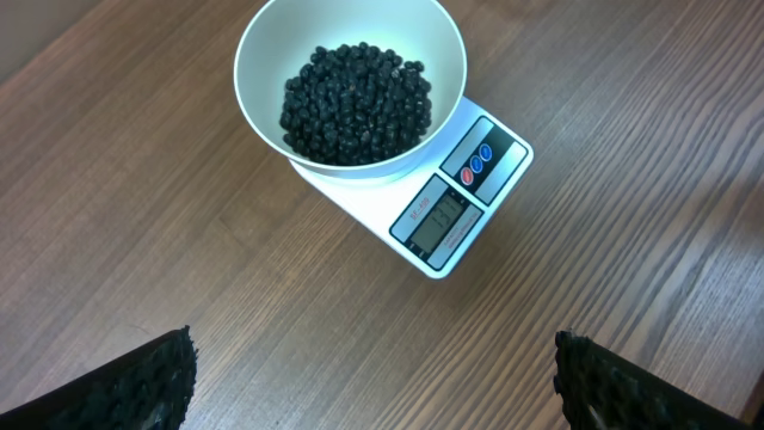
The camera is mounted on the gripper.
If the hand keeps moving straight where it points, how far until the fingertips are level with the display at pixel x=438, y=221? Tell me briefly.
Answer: Still 8.9 inches.
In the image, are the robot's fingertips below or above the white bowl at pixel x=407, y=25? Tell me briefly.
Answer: In the image, the robot's fingertips are below the white bowl at pixel x=407, y=25.
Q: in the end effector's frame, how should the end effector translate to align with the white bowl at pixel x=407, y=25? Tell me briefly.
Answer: Go 0.8 inches right and 2.9 inches up.
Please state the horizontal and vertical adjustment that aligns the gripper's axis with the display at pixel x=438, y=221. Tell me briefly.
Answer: Move 1.9 inches right and 3.1 inches down.
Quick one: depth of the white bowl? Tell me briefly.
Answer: The depth is 12.8 inches.
